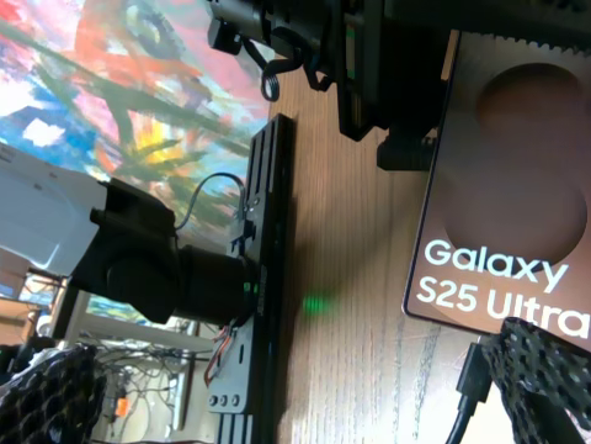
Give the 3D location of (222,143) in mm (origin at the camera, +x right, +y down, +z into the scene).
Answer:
(-210, -223, 1134)

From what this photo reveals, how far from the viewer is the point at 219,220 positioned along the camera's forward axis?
149.8cm

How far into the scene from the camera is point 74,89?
3.152 feet

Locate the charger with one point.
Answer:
[474, 394]

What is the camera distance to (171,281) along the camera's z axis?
0.992 ft

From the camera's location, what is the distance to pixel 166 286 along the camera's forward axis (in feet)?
0.984

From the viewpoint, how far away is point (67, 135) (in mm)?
1118

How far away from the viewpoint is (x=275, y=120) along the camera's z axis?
0.443m

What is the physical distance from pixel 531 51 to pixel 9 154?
303 mm

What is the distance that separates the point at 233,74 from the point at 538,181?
0.836 m

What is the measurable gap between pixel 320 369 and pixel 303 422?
41 millimetres

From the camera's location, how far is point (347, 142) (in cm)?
35.6

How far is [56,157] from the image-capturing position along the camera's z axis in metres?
1.211

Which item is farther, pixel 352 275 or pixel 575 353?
pixel 352 275

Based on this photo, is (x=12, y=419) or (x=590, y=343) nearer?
(x=12, y=419)

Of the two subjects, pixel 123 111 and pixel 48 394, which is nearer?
pixel 48 394

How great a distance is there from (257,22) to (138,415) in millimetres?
3396

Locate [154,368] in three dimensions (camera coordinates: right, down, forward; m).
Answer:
(-0.900, 0.931, 2.510)
